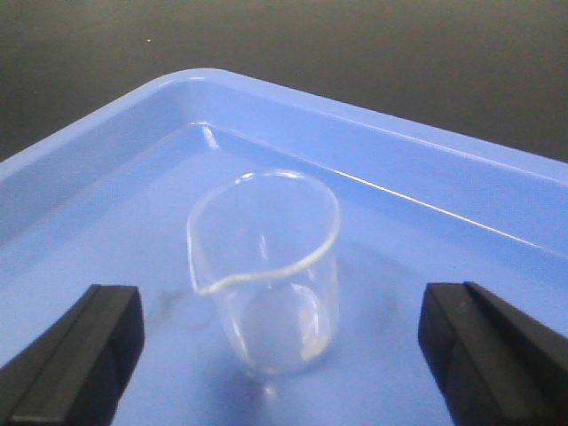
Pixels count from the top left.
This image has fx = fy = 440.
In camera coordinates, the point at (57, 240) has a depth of 23 centimeters.
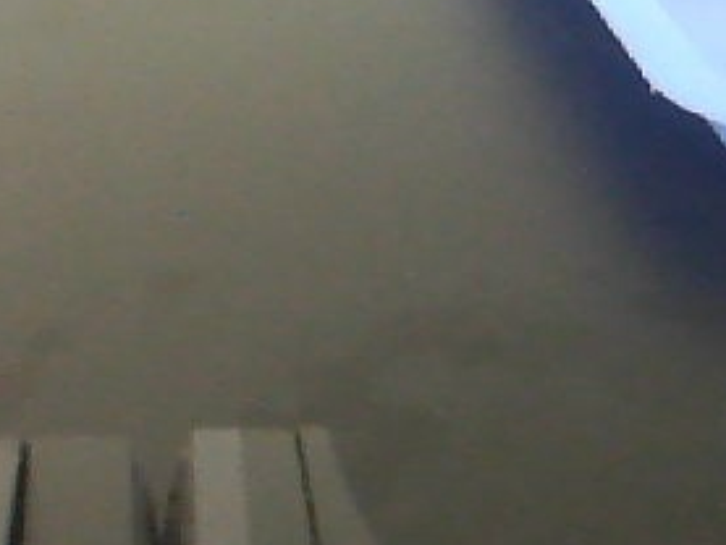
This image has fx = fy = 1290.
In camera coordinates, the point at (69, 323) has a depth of 31 centimeters.
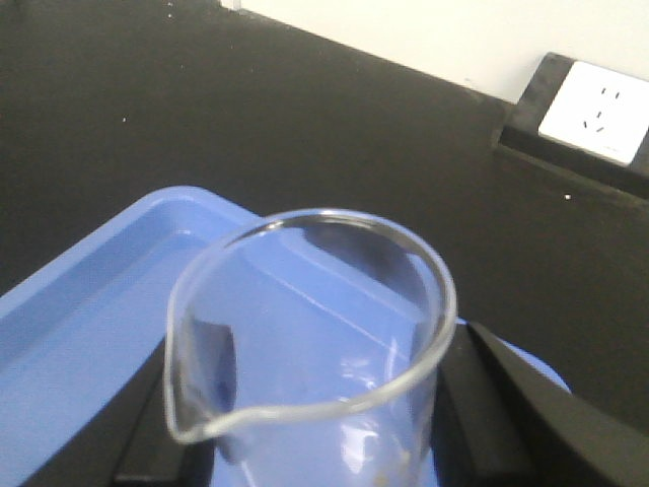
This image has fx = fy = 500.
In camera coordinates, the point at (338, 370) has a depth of 13 centimeters.
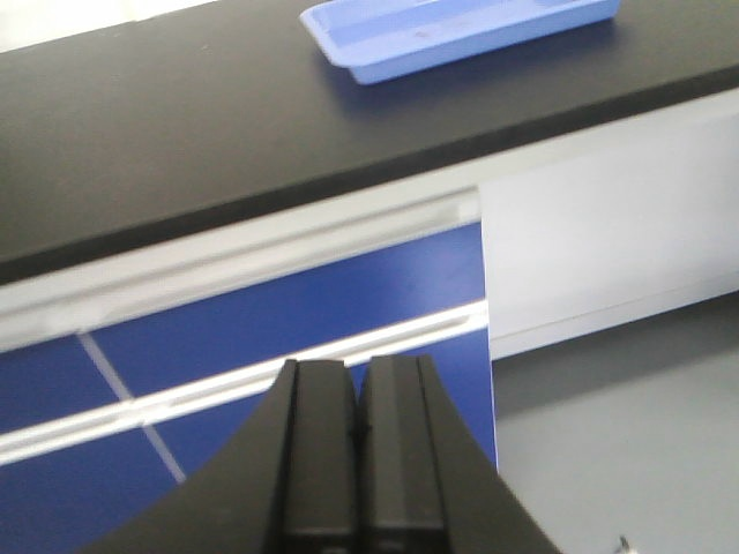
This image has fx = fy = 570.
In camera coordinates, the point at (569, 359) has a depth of 126 centimeters.
